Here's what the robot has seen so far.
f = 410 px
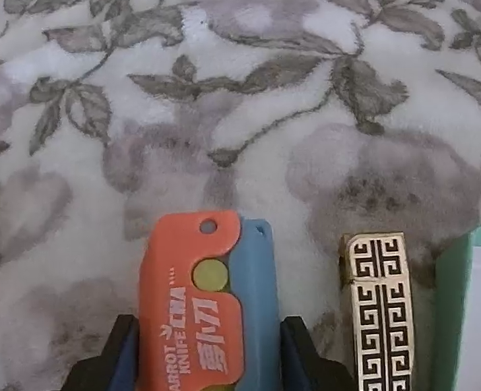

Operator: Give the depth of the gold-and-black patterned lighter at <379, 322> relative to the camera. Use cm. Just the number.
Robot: 11.2
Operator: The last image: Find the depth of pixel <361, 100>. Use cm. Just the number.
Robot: 16.1
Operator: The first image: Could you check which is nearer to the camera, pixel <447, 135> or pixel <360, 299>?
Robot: pixel <360, 299>
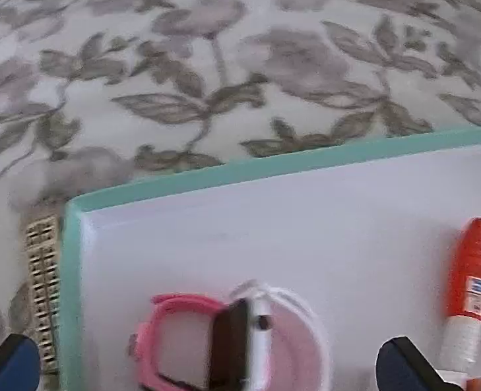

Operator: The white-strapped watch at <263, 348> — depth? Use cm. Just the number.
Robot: 13.2
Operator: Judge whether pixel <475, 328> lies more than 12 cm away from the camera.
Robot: yes
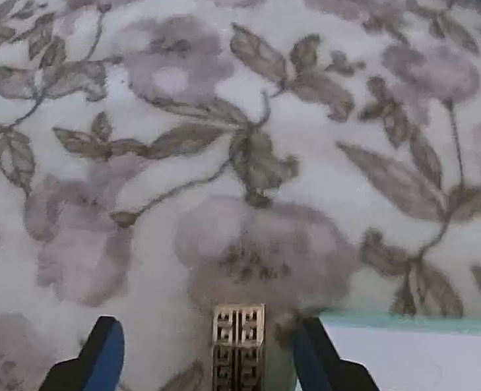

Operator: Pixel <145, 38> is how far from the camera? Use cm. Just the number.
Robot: 21.9
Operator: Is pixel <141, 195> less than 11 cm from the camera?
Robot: no
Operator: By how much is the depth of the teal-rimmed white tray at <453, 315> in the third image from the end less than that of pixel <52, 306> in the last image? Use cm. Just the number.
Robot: 5.4
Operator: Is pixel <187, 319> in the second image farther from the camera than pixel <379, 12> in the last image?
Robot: no
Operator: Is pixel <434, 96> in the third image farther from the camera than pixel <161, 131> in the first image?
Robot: yes
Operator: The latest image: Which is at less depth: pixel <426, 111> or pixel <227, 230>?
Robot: pixel <227, 230>
